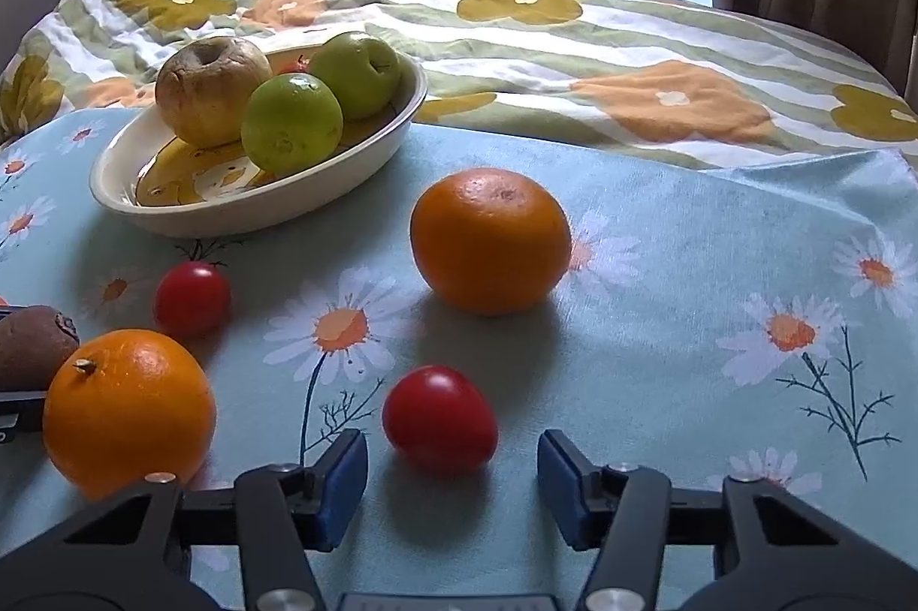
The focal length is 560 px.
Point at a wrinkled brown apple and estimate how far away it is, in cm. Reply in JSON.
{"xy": [206, 82], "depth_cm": 27.4}
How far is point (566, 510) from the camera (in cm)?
10.6
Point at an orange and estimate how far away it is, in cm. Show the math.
Location: (489, 235)
Opposite edges: (414, 256), (568, 225)
Span in the image = sqrt((568 - 414)**2 + (256 - 225)**2) = 157 px
Physical span ~ 5.6 cm
Distance = focal length * physical span / span in the image = 560 * 5.6 / 157 = 20.0 cm
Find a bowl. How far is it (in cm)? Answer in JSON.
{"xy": [231, 208], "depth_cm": 22.4}
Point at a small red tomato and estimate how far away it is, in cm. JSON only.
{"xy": [439, 422], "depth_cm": 13.7}
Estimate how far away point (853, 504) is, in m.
0.137
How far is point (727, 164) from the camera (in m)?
0.577
